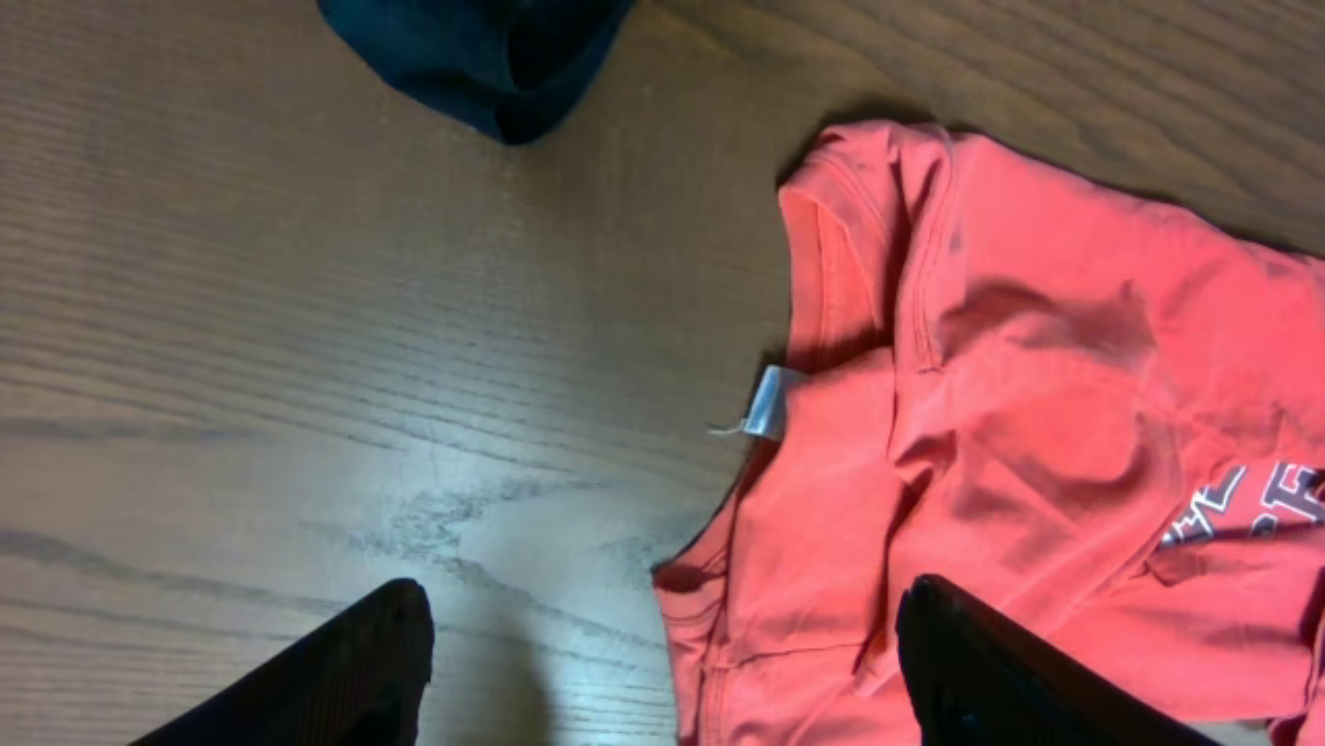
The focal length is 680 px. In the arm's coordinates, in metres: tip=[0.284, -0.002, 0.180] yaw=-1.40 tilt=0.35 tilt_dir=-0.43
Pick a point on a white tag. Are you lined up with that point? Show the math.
White tag: at (760, 423)
Going straight down, the gripper lands at: (571, 379)
Error right in the picture ≈ 0.083 m
Error up in the picture ≈ -0.020 m
Picture right, in the arm's axes = (cos(yaw), sin(yaw)) = (cos(-1.40), sin(-1.40)) = (0.170, -0.985)
Picture up, in the arm's axes = (-sin(yaw), cos(yaw)) = (0.985, 0.170)
Move = error right * picture right + error up * picture up = 0.083 * (0.170, -0.985) + (-0.020) * (0.985, 0.170) = (-0.006, -0.085) m
Goal = tip + move = (0.284, -0.002) + (-0.006, -0.085) = (0.278, -0.087) m
Length of the move = sqrt((-0.006)^2 + (-0.085)^2) = 0.085 m
Lined up (within 0.02 m)? 0.085 >= 0.02, so no
